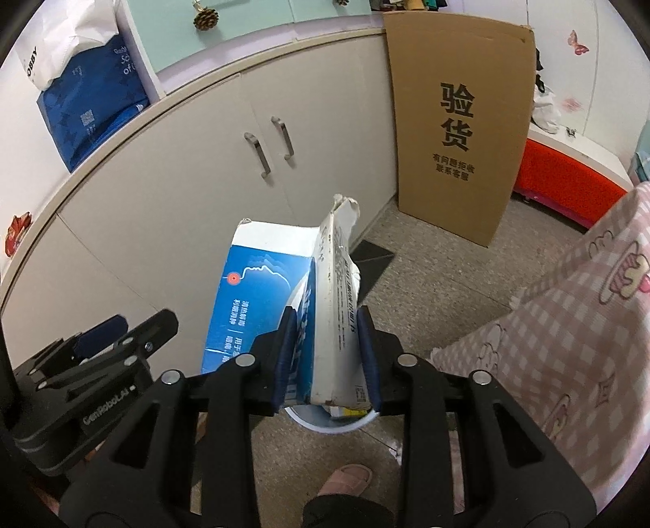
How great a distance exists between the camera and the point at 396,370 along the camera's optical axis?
0.073m

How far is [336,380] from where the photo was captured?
8.6 centimetres

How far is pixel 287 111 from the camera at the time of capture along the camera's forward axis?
0.458 m

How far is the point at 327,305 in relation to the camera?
4.08 inches

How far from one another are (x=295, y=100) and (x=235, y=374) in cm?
52.9

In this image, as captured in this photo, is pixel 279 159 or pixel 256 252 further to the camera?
pixel 279 159

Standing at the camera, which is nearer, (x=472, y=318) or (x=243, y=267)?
(x=243, y=267)

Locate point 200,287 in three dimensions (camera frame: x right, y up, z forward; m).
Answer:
(-0.262, -0.077, 0.467)

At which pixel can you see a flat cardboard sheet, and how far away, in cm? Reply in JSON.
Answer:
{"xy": [458, 121], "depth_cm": 60.6}

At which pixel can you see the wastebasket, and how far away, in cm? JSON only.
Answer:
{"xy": [329, 420], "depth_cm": 56.8}

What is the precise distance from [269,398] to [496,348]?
275 millimetres

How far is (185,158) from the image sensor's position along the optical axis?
0.341 meters

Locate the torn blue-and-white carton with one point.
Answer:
(284, 301)

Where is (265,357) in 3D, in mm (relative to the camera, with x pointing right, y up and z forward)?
(-22, -38, 81)

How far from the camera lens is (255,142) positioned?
0.420 meters

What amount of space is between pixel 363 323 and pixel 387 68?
83.4 cm

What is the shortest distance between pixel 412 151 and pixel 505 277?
1.933 feet

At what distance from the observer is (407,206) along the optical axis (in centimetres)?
102.6

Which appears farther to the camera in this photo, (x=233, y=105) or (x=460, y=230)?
(x=460, y=230)

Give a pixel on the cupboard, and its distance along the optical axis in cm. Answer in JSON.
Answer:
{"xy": [203, 182], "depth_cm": 38.9}

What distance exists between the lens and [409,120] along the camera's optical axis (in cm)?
71.8
